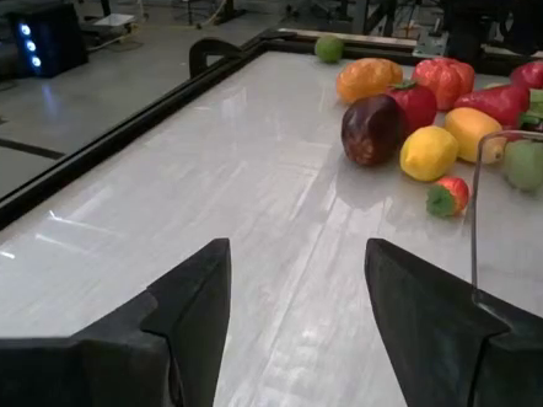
Must the dark purple fruit at (374, 122) go left or right to be in the horizontal centre of the picture? Format: JSON
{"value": "left"}

Is the dark purple fruit at (374, 122) too wide to grasp if the fingers open to 0.042 m? Format: JSON
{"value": true}

At a 0.02 m opening, is the lemon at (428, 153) too wide for the gripper fingers? Format: JSON
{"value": true}

which direction does the lemon have to move sideways to be centered in the pic? Format: JSON
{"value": "left"}

